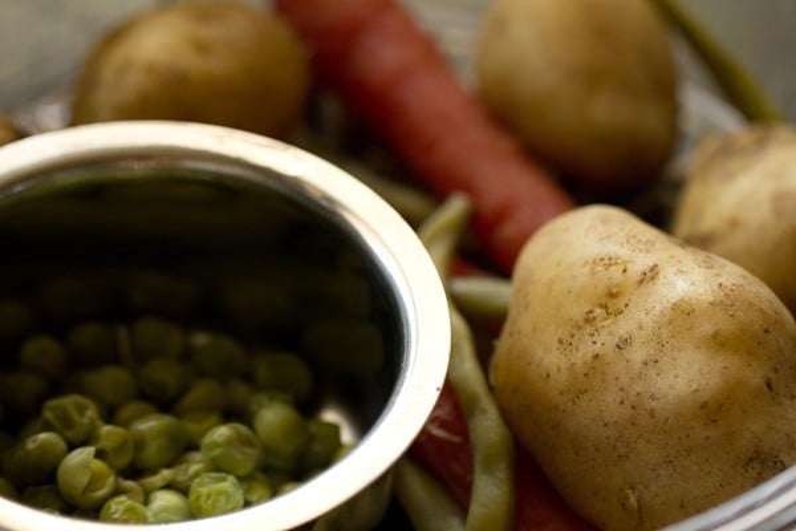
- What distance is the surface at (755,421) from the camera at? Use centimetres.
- It's about 22.3 centimetres away.
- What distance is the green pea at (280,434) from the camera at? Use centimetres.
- It's about 25.0 centimetres away.
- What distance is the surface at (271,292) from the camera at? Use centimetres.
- It's about 27.3 centimetres away.
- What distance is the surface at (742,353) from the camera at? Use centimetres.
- It's about 22.4 centimetres away.
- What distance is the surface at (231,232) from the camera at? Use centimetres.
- It's about 26.8 centimetres away.
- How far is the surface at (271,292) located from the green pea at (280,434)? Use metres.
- I get 0.031 metres.
